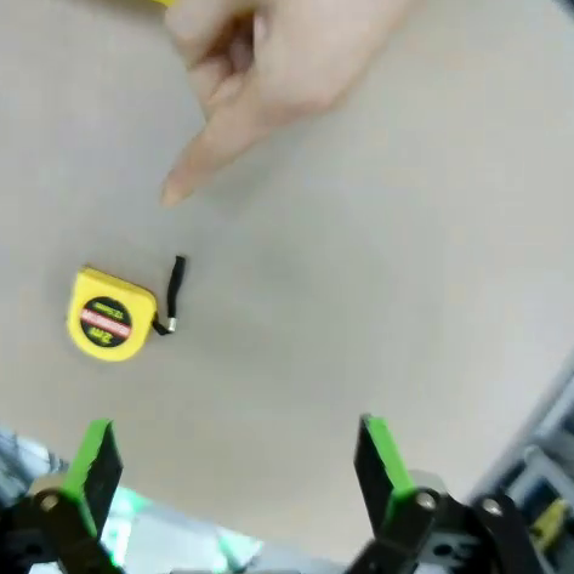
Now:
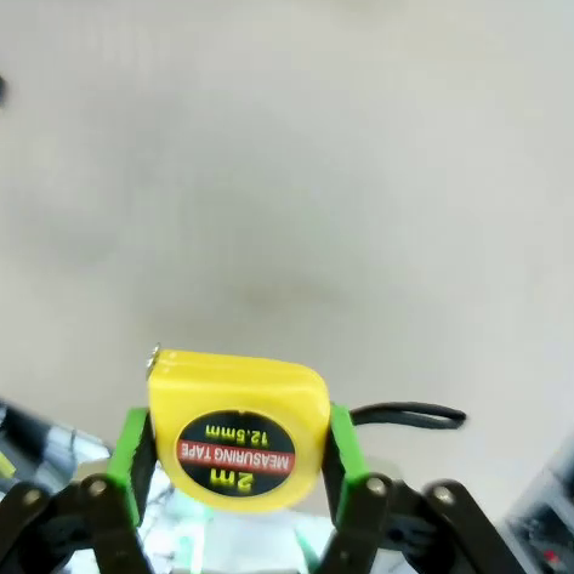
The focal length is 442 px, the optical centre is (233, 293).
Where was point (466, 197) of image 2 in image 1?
[363, 244]
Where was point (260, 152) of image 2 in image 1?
[164, 196]
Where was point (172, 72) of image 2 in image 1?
[92, 119]
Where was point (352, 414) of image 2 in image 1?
hidden
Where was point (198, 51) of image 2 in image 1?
[115, 101]
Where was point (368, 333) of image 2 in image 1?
[260, 363]
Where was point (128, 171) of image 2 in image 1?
[51, 206]
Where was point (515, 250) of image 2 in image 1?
[415, 296]
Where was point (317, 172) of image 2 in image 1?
[215, 216]
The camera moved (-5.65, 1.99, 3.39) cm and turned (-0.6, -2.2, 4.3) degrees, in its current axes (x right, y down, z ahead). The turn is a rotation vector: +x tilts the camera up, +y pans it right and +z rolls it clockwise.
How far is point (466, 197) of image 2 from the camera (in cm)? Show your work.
Match in image 1: (363, 244)
Lens distortion: too large to triangulate
Estimated depth ≈ 26.6 cm
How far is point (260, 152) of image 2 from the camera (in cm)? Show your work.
Match in image 1: (164, 196)
Lens distortion: too large to triangulate
Estimated depth ≈ 25.7 cm
